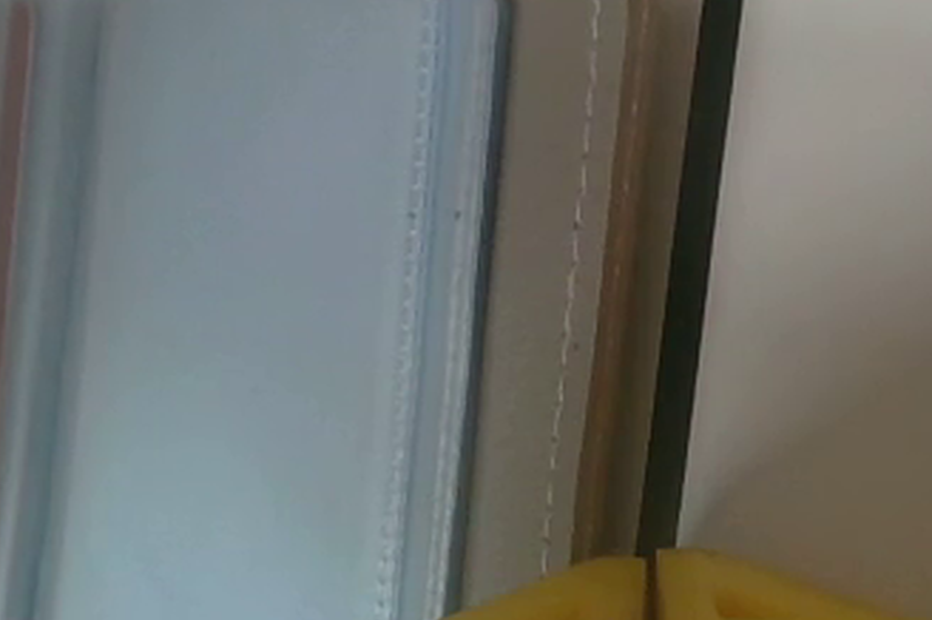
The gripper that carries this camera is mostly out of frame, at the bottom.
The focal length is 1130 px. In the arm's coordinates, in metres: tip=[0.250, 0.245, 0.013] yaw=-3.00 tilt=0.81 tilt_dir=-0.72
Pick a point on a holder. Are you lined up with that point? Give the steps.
Holder: at (561, 271)
Spot straight below the gripper: (672, 604)
Offset right in the picture ≈ -0.004 m
Offset up in the picture ≈ 0.028 m
Picture right, in the arm's axes = (cos(yaw), sin(yaw)) = (cos(-3.00), sin(-3.00)) = (-0.990, -0.141)
Picture up, in the arm's axes = (-sin(yaw), cos(yaw)) = (0.141, -0.990)
Move = offset right · picture right + offset up · picture up = -0.004 · (-0.990, -0.141) + 0.028 · (0.141, -0.990) = (0.008, -0.027) m
Target = tip + move = (0.250, 0.245) + (0.008, -0.027) = (0.258, 0.218) m
Distance to move = √(0.008² + (-0.027)²) = 0.028 m
Lined up (within 0.02 m)? 0.028 ≥ 0.02, so no
